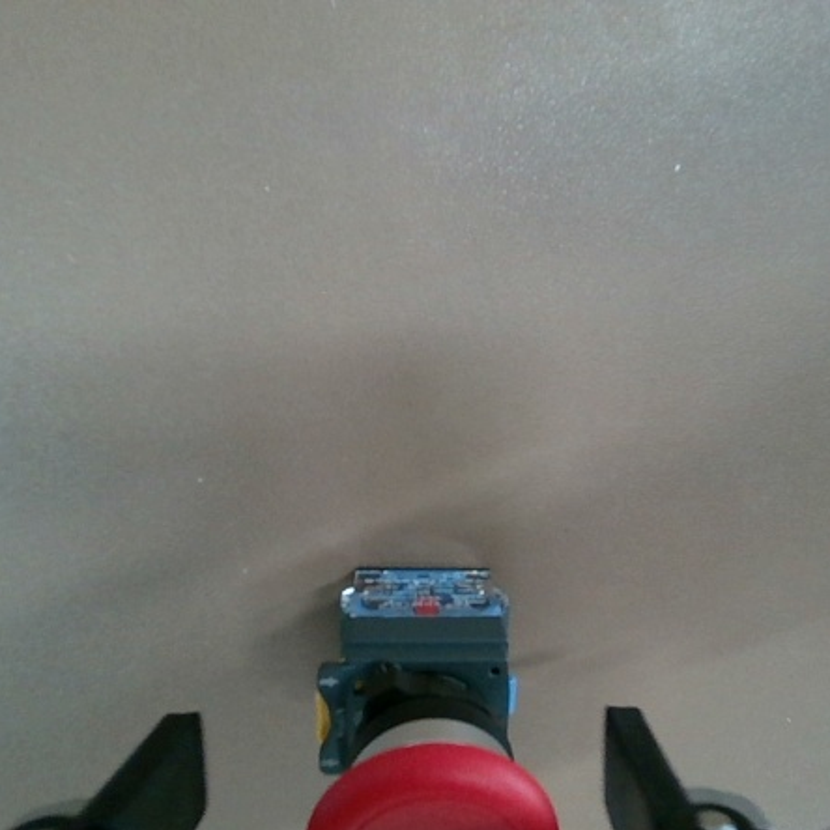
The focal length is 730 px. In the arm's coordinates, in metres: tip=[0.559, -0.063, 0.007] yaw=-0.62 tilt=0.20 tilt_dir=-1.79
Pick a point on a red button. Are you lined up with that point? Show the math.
Red button: at (430, 825)
Where the gripper would land: (405, 688)
Error right in the image ~ 0.004 m
Error up in the image ~ 0.026 m (measured parallel to the ground, though from here the point appears below the landing spot)
Image right, in the arm's axes = (cos(yaw), sin(yaw)) = (cos(-0.62), sin(-0.62)) = (0.814, -0.581)
Image up, in the arm's axes = (-sin(yaw), cos(yaw)) = (0.581, 0.814)
Move = error right * image right + error up * image up = 0.004 * (0.814, -0.581) + 0.026 * (0.581, 0.814) = (0.018, 0.019) m
Target = tip + move = (0.559, -0.063) + (0.018, 0.019) = (0.577, -0.044) m
Length of the move = sqrt(0.018**2 + 0.019**2) = 0.026 m
Lined up (within 0.02 m)? 0.026 >= 0.02, so no
